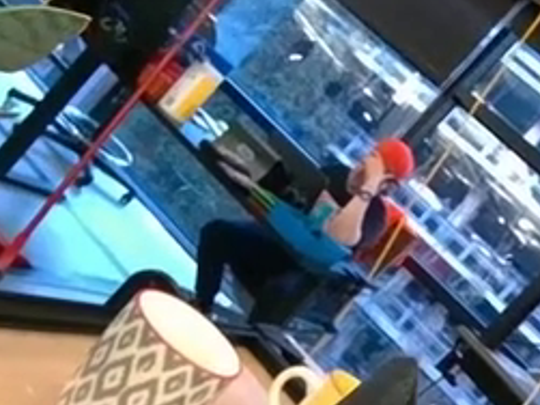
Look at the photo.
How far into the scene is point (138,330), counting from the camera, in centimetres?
About 44.4 cm
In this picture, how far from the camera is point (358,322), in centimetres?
About 341.3 cm
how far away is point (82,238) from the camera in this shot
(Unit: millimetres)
About 2839 mm
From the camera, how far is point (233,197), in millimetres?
About 2151 mm
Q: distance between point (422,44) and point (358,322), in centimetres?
About 140.6 cm
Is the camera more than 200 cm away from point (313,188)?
Yes
